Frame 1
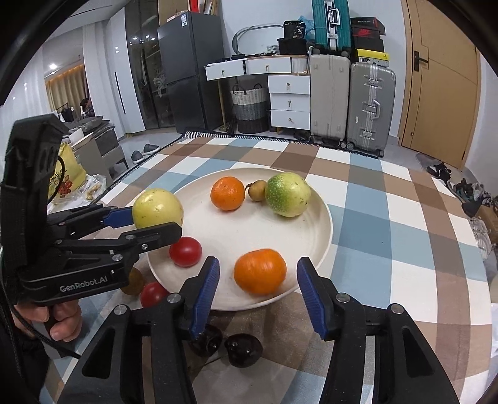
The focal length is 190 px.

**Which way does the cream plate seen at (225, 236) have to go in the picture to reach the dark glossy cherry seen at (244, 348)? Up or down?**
down

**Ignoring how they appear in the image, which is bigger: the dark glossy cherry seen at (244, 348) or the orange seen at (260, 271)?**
the orange

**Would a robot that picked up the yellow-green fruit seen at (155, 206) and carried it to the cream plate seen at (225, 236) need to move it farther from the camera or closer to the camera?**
farther

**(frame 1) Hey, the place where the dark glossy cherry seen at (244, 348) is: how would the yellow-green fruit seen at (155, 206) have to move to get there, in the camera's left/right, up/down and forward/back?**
right 0.08 metres, down 0.11 metres and back 0.03 metres

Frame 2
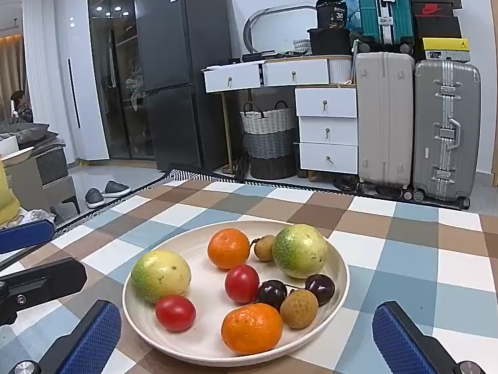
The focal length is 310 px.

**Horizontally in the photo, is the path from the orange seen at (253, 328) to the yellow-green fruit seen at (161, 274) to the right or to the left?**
left

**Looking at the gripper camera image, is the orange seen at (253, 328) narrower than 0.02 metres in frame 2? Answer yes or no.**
no

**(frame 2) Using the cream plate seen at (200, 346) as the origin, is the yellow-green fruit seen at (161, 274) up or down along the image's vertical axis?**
up

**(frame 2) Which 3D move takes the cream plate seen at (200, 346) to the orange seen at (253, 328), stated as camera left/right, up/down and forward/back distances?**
right 0.04 metres, up 0.03 metres and back 0.03 metres

